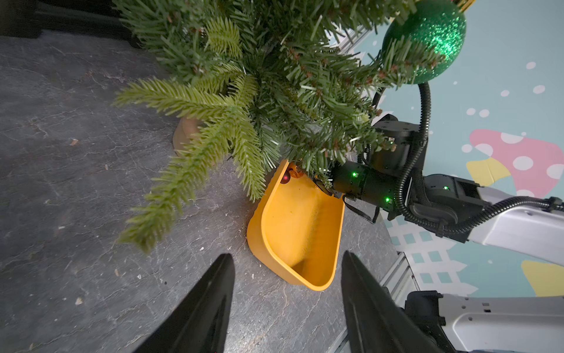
[request] To close the gap between the tree at pixel (x=273, y=90) and the glittery green ball at pixel (x=435, y=26) by moving only the glittery green ball at pixel (x=435, y=26), which way should the arm slide it in the image, right or left?
[reply] left
[request] Splitting the image with a vertical line between the tree at pixel (x=273, y=90) and the glittery green ball at pixel (x=435, y=26), is the tree at pixel (x=273, y=90) in the left or right part?
[reply] left
[request] If the robot must leave behind whichever item appears nearer the bottom of the photo, which of the glittery green ball at pixel (x=435, y=26) or the tree at pixel (x=273, y=90) does it take?
[reply] the glittery green ball
